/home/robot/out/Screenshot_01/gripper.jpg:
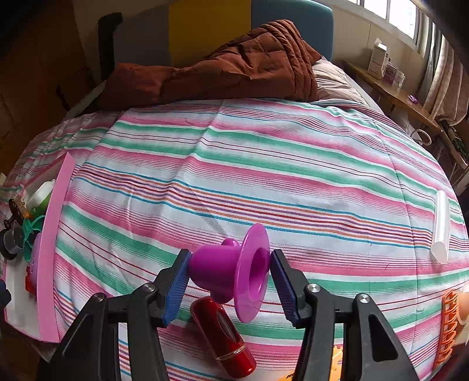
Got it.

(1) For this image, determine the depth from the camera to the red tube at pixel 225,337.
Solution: Somewhere near 103 millimeters.
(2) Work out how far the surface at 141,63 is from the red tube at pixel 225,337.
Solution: About 1084 millimeters, straight-line.
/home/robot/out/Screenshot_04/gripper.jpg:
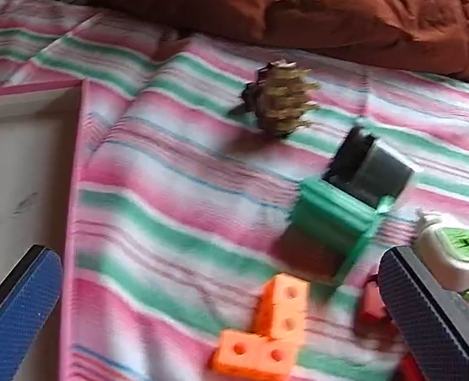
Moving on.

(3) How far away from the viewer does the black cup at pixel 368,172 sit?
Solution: Estimated at 271 millimeters.
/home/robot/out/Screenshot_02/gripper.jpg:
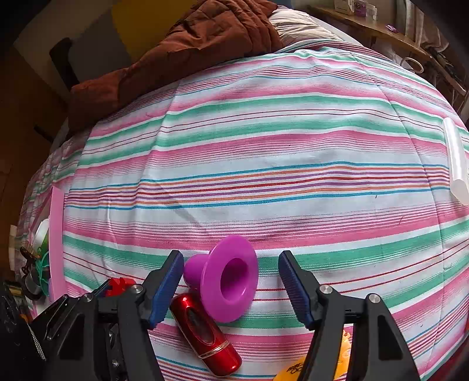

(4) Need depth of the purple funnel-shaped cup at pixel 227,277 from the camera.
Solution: Somewhere near 116 millimeters.
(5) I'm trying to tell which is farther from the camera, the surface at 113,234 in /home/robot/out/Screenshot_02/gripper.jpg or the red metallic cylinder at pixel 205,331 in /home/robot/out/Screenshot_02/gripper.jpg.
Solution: The surface at 113,234 in /home/robot/out/Screenshot_02/gripper.jpg, I'd say.
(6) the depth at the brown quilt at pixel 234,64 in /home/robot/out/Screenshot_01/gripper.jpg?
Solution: I'd say 275 millimeters.
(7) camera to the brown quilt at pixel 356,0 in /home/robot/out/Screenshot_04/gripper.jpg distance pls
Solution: The brown quilt at pixel 356,0 in /home/robot/out/Screenshot_04/gripper.jpg sits about 391 millimeters away.
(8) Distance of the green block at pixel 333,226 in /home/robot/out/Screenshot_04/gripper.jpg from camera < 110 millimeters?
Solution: No
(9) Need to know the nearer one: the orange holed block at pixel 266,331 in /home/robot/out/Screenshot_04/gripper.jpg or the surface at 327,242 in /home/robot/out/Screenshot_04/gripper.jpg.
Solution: The orange holed block at pixel 266,331 in /home/robot/out/Screenshot_04/gripper.jpg is closer.
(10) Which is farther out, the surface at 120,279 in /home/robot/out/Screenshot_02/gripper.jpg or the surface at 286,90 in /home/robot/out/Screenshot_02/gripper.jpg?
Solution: Farther: the surface at 286,90 in /home/robot/out/Screenshot_02/gripper.jpg
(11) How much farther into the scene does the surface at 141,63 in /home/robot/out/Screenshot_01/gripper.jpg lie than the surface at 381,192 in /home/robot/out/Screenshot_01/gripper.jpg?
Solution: Around 444 millimeters deeper.
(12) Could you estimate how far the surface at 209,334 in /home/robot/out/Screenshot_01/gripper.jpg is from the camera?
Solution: That's 104 millimeters.
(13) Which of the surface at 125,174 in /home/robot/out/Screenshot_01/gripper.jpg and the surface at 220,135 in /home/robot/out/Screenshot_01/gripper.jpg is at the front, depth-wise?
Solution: The surface at 125,174 in /home/robot/out/Screenshot_01/gripper.jpg is closer.
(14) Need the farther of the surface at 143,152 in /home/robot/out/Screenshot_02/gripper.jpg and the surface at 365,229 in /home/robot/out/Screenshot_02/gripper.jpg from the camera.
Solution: I'd go with the surface at 143,152 in /home/robot/out/Screenshot_02/gripper.jpg.
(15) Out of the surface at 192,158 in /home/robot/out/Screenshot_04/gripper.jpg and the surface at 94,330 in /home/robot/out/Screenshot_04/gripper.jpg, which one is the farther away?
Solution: I think the surface at 192,158 in /home/robot/out/Screenshot_04/gripper.jpg.
